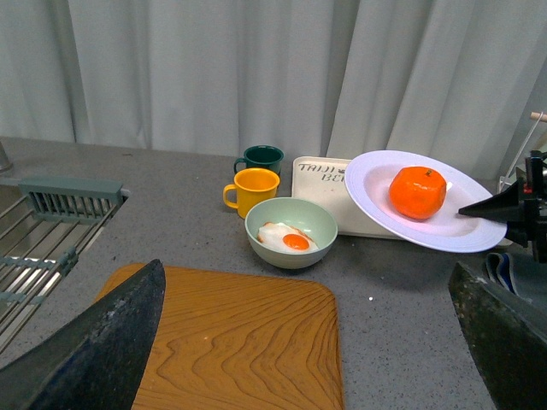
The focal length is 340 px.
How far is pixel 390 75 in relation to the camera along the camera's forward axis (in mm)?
674

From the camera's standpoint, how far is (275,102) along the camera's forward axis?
71.8 cm

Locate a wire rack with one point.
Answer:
(51,222)

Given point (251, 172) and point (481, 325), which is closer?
point (481, 325)

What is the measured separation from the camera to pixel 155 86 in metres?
0.72

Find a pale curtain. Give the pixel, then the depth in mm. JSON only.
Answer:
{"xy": [214, 77], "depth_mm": 693}

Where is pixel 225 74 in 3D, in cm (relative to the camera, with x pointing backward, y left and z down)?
(-68.9, 9.7, -27.4)

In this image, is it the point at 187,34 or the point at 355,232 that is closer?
the point at 355,232

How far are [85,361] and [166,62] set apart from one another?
0.72 metres

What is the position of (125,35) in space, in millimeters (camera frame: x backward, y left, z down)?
(-674, 294, -348)

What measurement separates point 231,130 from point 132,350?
0.71 metres

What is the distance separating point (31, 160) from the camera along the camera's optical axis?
74.3cm

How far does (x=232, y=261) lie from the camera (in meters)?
0.50

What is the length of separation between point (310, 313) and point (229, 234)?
0.661ft

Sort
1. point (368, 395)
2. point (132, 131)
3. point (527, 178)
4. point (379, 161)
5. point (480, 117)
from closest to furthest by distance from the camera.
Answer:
point (368, 395) → point (527, 178) → point (379, 161) → point (480, 117) → point (132, 131)

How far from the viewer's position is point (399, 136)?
2.382 ft

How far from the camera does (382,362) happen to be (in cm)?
37.7

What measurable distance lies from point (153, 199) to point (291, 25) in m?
0.41

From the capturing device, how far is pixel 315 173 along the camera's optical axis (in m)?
0.74
